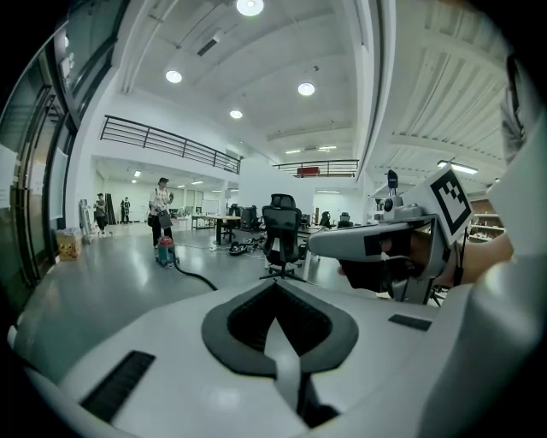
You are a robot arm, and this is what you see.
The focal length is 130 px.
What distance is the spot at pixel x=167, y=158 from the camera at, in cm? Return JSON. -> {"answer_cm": 379.7}
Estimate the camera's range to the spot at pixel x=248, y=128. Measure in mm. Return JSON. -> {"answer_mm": 7014}
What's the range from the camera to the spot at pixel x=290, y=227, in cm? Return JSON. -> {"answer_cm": 149.2}
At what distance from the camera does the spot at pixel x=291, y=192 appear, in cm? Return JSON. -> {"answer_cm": 540.2}
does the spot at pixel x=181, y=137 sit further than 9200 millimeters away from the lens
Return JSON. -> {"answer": false}
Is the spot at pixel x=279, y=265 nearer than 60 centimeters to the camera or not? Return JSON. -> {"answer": false}
